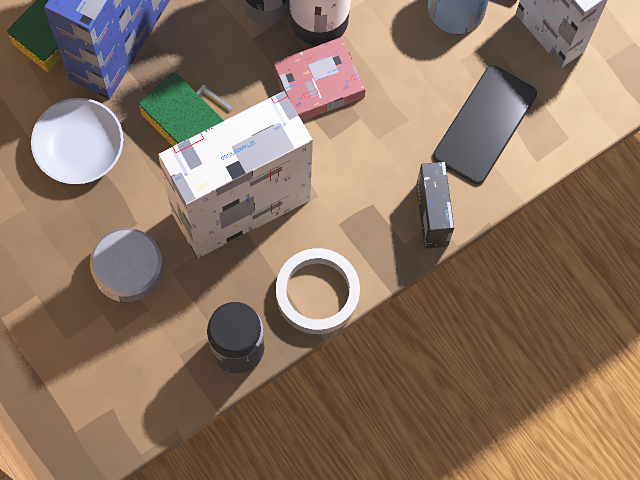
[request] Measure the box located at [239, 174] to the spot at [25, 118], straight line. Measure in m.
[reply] approx. 0.38 meters
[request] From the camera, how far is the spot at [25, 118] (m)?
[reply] approx. 1.93 meters
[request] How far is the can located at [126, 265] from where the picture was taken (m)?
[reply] approx. 1.84 meters
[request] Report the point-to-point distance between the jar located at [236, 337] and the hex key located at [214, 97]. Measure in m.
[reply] approx. 0.35 meters
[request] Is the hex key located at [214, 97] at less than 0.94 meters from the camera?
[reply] nope
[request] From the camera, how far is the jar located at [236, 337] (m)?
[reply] approx. 1.74 meters
